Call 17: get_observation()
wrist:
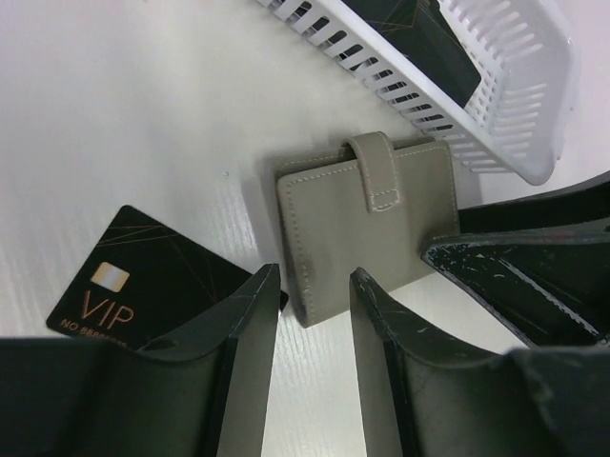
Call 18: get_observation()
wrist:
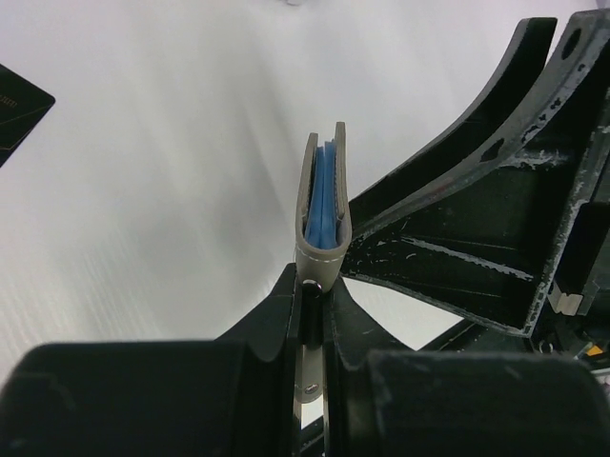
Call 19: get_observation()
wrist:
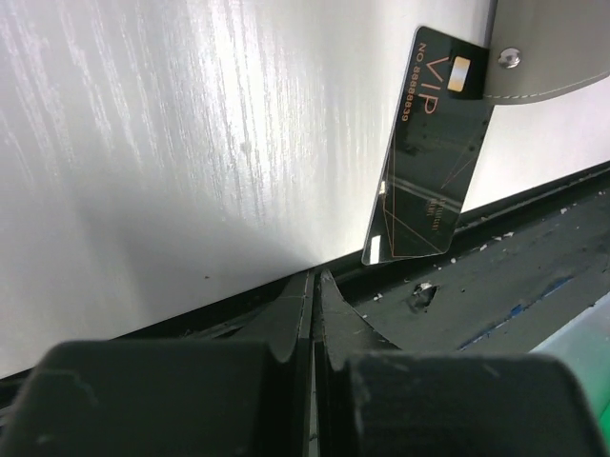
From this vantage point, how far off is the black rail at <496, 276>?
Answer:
approximately 0.208m
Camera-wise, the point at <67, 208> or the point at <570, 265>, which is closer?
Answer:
the point at <67, 208>
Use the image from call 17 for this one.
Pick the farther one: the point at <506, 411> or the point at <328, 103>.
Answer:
the point at <328, 103>
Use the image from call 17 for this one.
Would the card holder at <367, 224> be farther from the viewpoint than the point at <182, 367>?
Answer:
yes
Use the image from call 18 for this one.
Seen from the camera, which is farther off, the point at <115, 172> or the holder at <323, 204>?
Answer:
the point at <115, 172>
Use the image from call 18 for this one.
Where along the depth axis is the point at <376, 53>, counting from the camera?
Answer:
approximately 0.316m
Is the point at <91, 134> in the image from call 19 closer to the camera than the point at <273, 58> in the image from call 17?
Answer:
yes
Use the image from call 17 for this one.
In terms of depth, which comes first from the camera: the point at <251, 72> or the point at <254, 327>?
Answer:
the point at <254, 327>
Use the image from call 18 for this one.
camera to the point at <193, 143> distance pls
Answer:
approximately 0.238m
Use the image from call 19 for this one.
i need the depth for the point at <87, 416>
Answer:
approximately 0.030m
